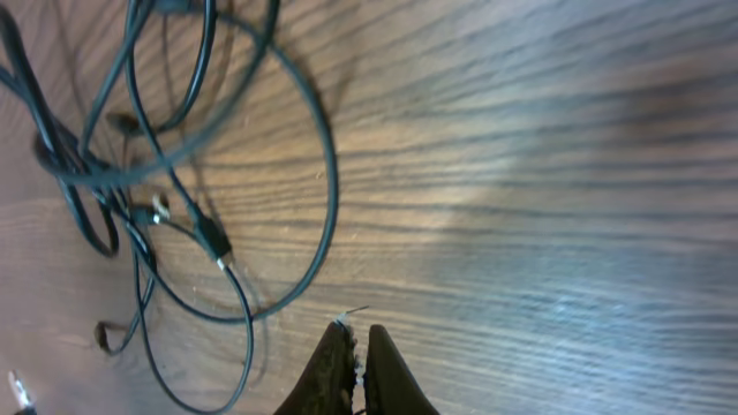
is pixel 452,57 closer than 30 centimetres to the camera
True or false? True
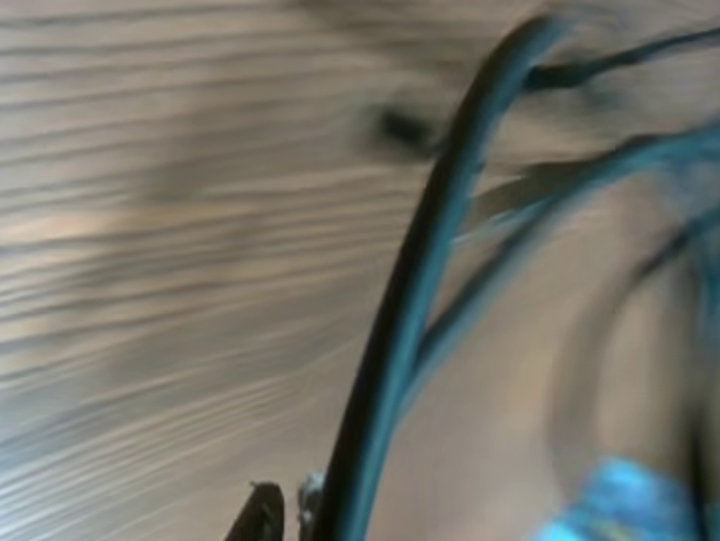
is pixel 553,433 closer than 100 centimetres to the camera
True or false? True
